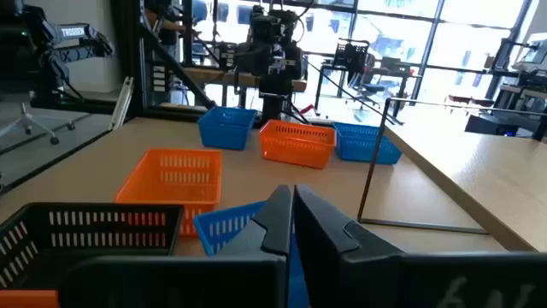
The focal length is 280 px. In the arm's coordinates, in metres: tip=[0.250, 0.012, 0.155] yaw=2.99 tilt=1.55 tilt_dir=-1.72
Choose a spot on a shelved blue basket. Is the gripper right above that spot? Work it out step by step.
Shelved blue basket: pixel (219, 225)
Spot straight below the gripper: below the image
Gap right in the image ≈ -0.058 m
Gap up in the image ≈ 0.171 m
Image right, in the arm's axes = (cos(yaw), sin(yaw)) = (cos(2.99), sin(2.99)) = (-0.989, 0.151)
Image up, in the arm's axes = (-sin(yaw), cos(yaw)) = (-0.151, -0.989)
Move = gap right * image right + gap up * image up = -0.058 * (-0.989, 0.151) + 0.171 * (-0.151, -0.989) = (0.032, -0.178) m
New position = tip + move = (0.250, 0.012) + (0.032, -0.178) = (0.282, -0.166) m
Length of the move = sqrt(0.032^2 + (-0.178)^2) = 0.181 m
Lined up (within 0.02 m)? 0.181 >= 0.02, so no
